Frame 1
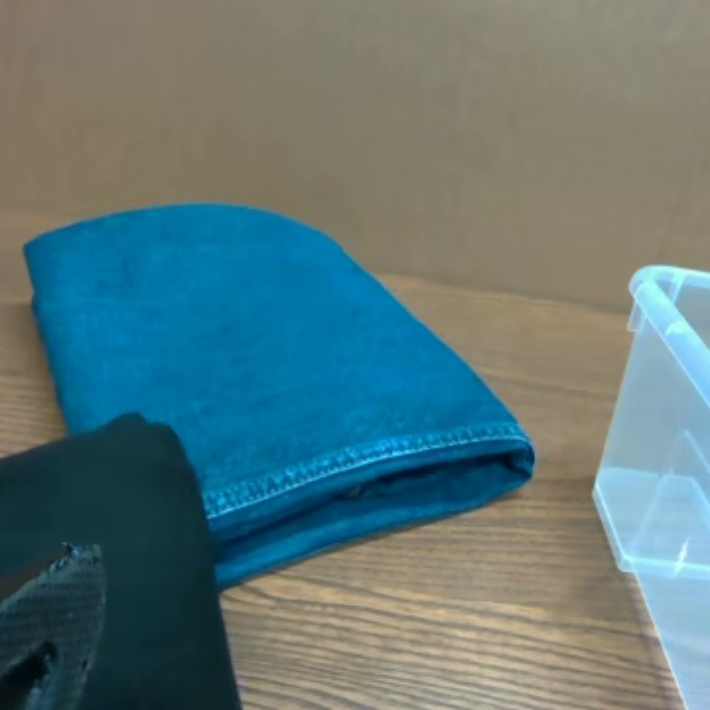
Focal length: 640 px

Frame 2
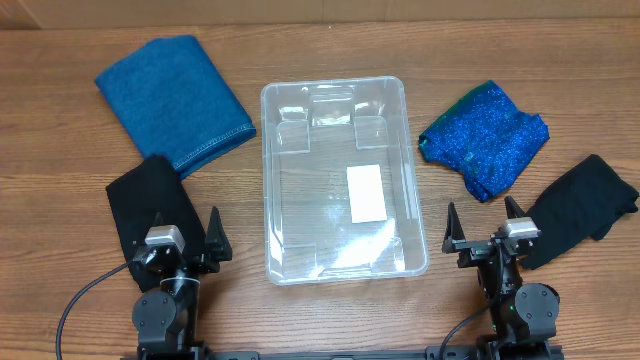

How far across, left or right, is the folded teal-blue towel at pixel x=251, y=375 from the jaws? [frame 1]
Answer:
8.4 cm left, roughly.
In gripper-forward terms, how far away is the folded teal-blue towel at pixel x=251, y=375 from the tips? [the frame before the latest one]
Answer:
23.2 cm or so.
